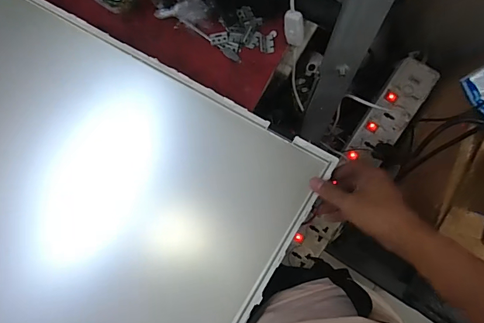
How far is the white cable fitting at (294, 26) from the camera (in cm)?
48.6
